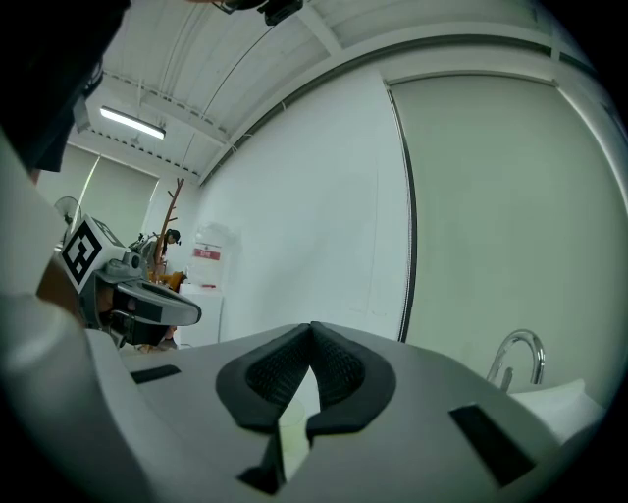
Taking depth into account, the spot at pixel (266,161) and the spot at pixel (370,270) are 110.4 centimetres apart.
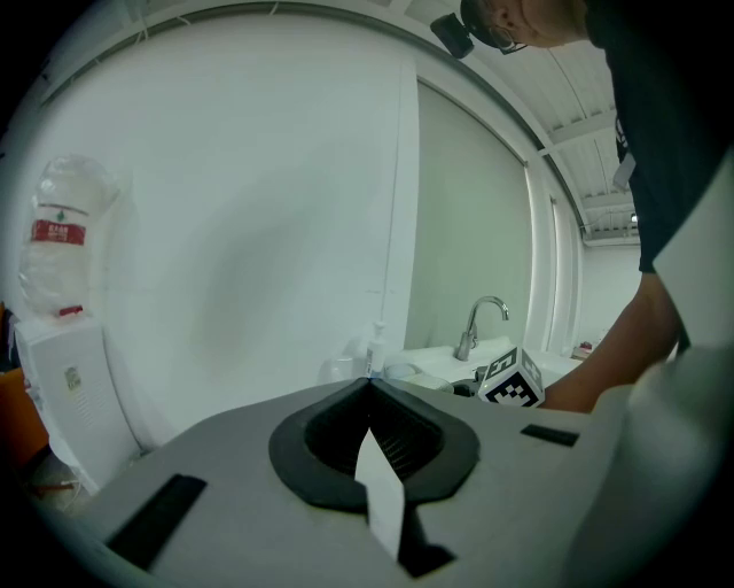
Taking depth into account, the spot at pixel (414,351) and the spot at pixel (383,232) are 41.9 centimetres apart.
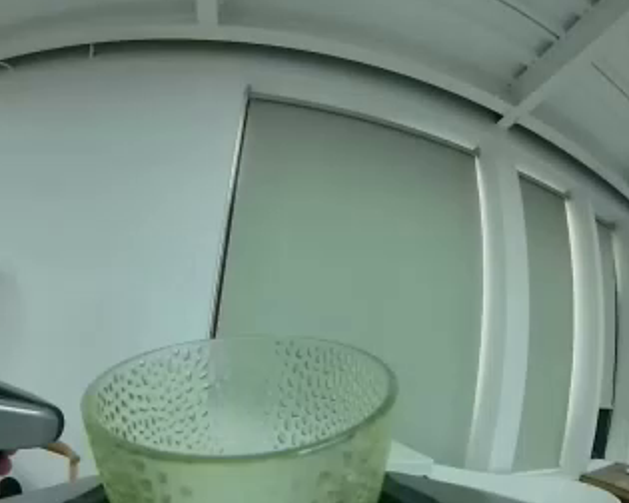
Taking depth into account, the spot at pixel (384,336) and the spot at pixel (102,80) are 208.5 centimetres apart.
